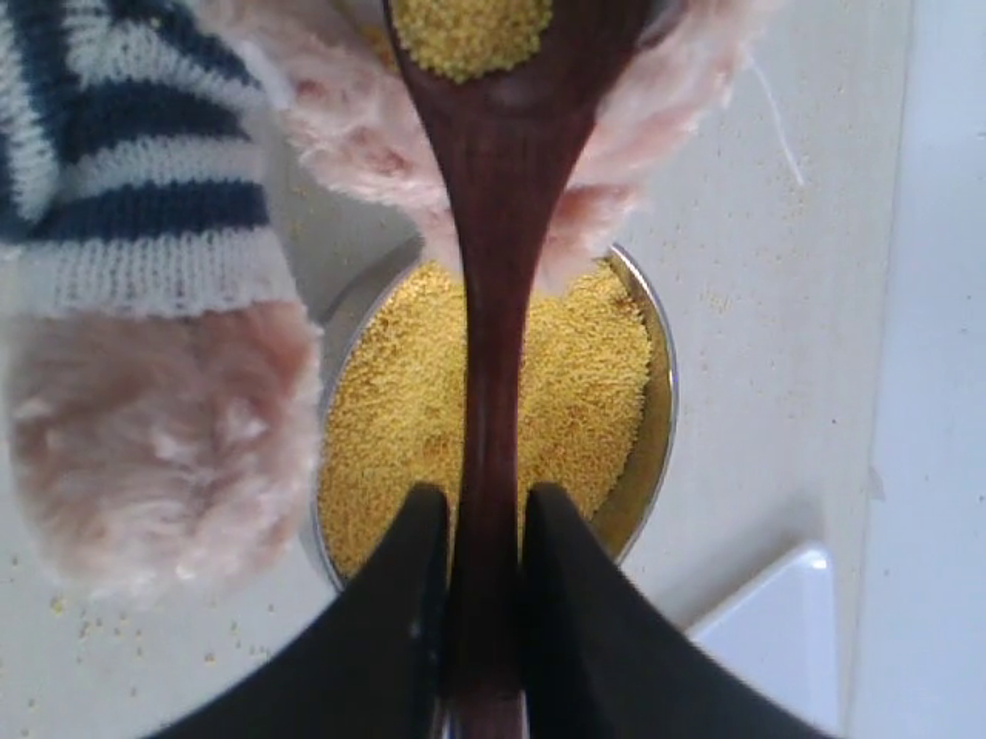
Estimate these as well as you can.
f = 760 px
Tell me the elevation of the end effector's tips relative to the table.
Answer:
Around 15.0 cm
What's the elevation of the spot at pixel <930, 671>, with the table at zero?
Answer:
Around 4.6 cm
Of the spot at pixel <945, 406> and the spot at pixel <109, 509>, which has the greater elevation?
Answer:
The spot at pixel <109, 509>
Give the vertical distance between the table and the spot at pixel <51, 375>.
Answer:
Around 11.9 cm
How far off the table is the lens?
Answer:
Around 24.0 cm
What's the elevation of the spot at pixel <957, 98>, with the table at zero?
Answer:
Around 2.8 cm
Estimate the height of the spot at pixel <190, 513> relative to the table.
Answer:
Around 13.6 cm
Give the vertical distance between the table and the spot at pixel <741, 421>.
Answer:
Around 0.0 cm
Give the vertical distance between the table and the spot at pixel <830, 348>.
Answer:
Around 0.0 cm
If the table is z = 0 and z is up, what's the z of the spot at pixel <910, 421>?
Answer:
Around 2.0 cm
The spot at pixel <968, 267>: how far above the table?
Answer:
Around 4.3 cm
